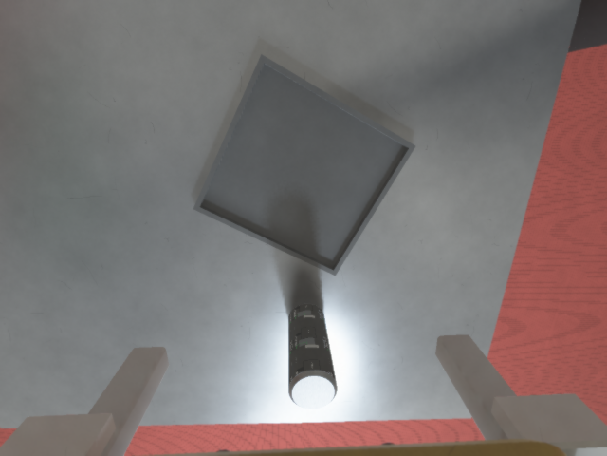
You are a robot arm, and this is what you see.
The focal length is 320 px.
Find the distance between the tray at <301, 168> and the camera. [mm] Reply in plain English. Looks like 390 millimeters.
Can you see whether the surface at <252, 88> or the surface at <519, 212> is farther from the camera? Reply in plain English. The surface at <519, 212>, I'd say.
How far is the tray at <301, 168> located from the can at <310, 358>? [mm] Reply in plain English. I get 219 millimeters.
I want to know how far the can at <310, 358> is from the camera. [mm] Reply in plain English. I'd say 348 millimeters.
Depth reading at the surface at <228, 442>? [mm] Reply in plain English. Its depth is about 1610 millimeters.
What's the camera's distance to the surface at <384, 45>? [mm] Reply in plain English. About 353 millimeters.
